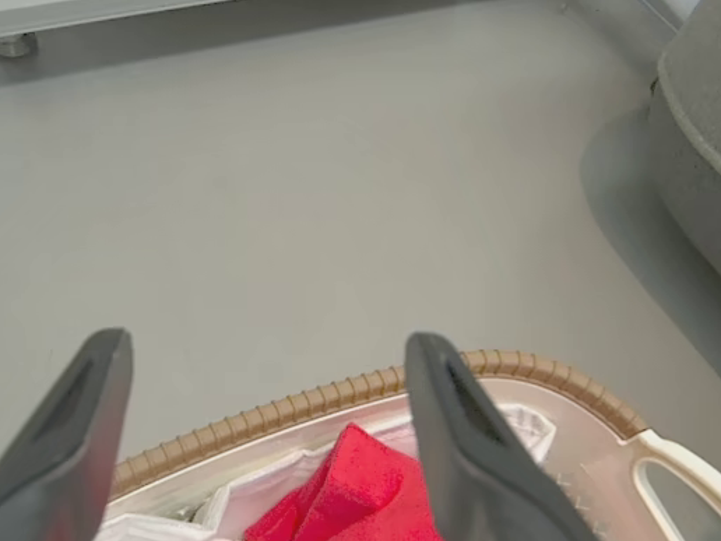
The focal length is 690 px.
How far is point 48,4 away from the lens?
0.455 m

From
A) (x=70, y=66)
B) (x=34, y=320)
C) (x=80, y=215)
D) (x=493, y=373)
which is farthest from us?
(x=70, y=66)

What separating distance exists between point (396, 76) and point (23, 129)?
1.045 ft

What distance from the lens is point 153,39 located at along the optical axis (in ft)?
1.898

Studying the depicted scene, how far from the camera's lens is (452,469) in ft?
0.275

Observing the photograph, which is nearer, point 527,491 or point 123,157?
point 527,491

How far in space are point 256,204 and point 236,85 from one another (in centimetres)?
12.7

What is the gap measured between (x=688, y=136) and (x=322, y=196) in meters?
0.243

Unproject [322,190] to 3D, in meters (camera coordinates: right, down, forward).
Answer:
(-0.029, -0.061, 0.527)

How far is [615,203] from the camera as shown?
1.948 feet

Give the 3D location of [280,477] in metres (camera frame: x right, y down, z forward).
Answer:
(-0.032, 0.085, 0.273)

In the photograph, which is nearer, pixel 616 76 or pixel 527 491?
pixel 527 491

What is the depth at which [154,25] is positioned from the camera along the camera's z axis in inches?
23.23

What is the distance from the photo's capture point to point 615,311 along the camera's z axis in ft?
1.732

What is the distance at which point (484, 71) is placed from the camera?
25.67 inches

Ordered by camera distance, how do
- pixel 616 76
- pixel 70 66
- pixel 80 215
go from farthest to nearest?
pixel 616 76 → pixel 70 66 → pixel 80 215

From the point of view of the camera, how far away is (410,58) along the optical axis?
0.640 m

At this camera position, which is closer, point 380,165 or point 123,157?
point 123,157

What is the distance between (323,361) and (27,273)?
204 mm

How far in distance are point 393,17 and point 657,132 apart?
0.904ft

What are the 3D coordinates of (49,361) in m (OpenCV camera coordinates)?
(-0.189, 0.055, 0.392)

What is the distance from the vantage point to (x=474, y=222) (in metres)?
0.545

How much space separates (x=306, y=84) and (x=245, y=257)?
192mm
